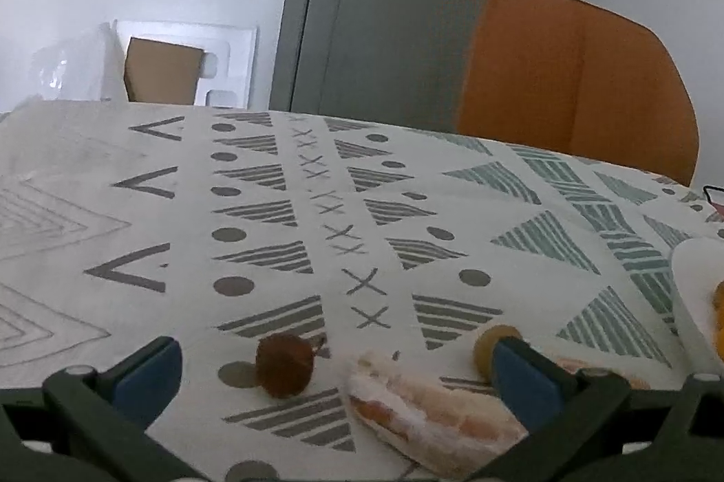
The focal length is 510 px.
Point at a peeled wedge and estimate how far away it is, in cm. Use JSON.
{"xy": [431, 417], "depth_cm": 17.5}
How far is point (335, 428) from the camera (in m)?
0.183
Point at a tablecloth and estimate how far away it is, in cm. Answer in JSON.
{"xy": [19, 243], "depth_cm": 22.9}
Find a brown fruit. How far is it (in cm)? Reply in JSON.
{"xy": [283, 366], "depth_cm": 18.6}
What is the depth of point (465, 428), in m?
0.172
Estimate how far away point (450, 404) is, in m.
0.182
